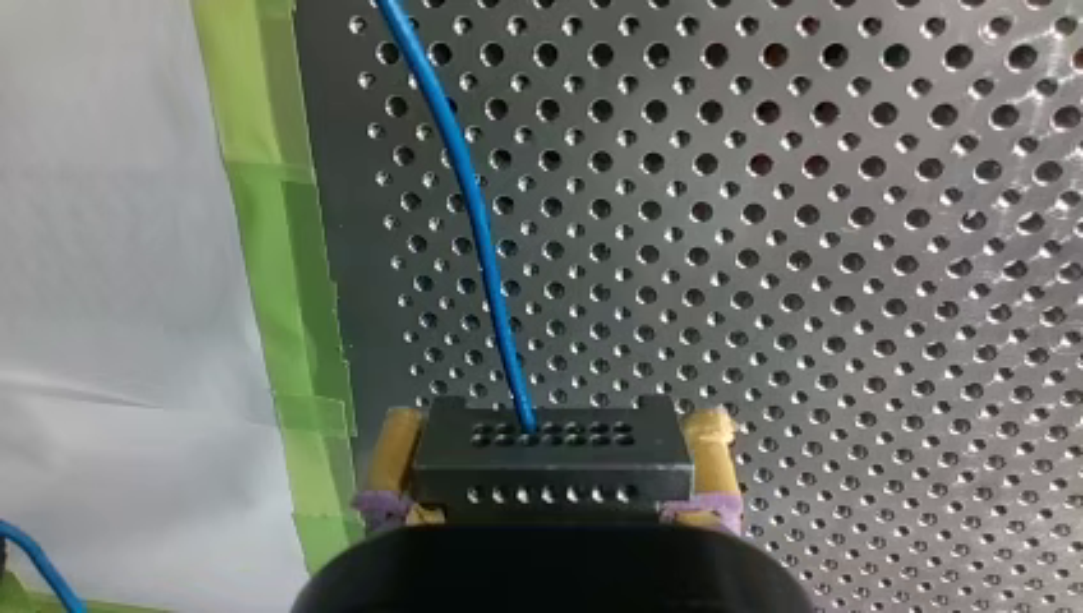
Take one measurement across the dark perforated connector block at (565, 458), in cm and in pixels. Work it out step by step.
Physical size ≈ 4.0 cm
Edge pixels: (414, 461), (687, 457)
Size in the image = √((687 - 414)² + (461 - 457)²) = 273 px
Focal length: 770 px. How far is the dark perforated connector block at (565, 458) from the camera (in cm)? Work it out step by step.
Depth = focal length · physical size / size in the image = 770 · 4.0 / 273 = 11.3 cm
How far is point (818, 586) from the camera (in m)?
0.418
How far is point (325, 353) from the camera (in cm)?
37.7
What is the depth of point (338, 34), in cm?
28.7
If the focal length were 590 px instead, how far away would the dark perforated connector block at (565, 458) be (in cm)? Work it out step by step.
Depth = focal length · physical size / size in the image = 590 · 4.0 / 273 = 8.6 cm
